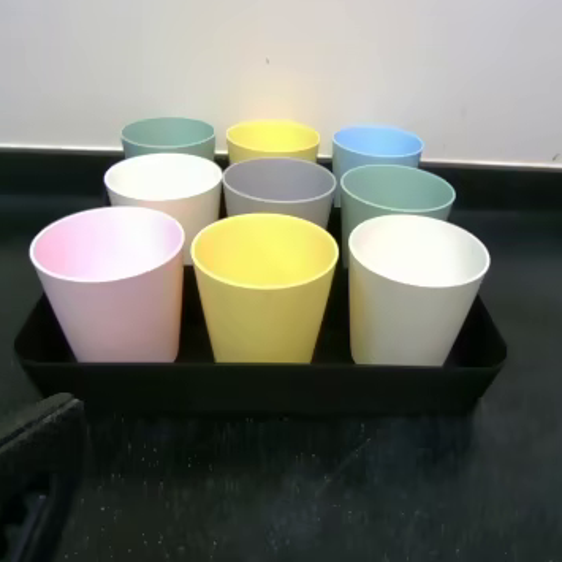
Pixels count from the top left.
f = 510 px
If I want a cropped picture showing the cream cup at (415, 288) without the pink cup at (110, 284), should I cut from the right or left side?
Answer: left
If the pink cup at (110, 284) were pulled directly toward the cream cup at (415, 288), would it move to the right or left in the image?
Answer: right
